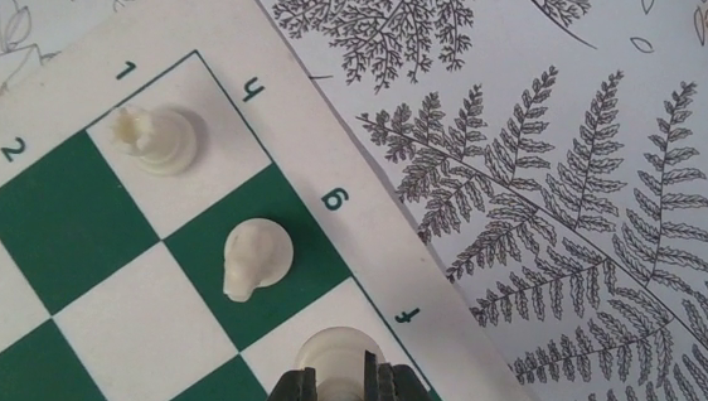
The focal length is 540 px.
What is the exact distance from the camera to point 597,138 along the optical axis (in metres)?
0.15

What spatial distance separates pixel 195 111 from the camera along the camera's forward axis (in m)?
0.15

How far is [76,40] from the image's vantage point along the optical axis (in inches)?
5.78

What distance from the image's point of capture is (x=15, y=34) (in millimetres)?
147

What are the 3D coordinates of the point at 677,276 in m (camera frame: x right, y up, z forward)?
(0.087, -0.021, 0.148)

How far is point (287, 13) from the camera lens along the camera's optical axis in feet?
0.49

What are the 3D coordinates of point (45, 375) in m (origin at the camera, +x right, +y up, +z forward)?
(-0.084, -0.048, 0.144)

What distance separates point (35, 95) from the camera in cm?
14.6

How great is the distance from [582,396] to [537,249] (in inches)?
1.64

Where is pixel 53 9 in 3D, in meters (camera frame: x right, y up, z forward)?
(-0.084, 0.053, 0.147)

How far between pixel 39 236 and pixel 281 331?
0.234ft

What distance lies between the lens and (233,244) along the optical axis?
0.434 ft

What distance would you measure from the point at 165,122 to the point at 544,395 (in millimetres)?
123

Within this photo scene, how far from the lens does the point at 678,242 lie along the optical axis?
0.15 meters

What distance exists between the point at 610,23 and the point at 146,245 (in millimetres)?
140

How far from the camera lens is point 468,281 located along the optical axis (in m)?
0.15

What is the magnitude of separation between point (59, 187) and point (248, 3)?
72mm

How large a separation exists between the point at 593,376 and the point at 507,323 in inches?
1.09
